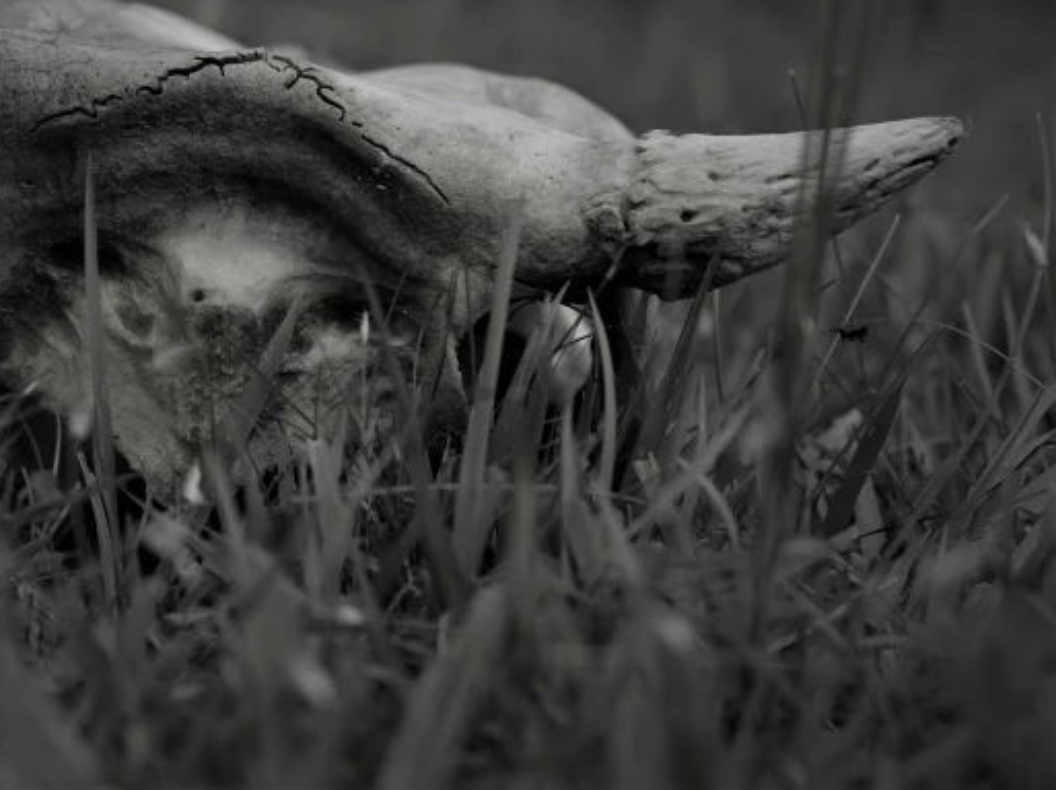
Q: 200 centimeters: is the right horn at (x=748, y=198) farther than that from the camera?
A: no
Q: I'd like the distance from the camera to the animal skull at (x=227, y=192). Reply in plain English.
A: The distance from the camera to the animal skull at (x=227, y=192) is 89.7 centimeters.
Q: Depth of the spot at pixel (x=618, y=262) from the viewer? Reply in plain English.
A: Looking through the camera, the spot at pixel (x=618, y=262) is about 86.9 centimeters away.
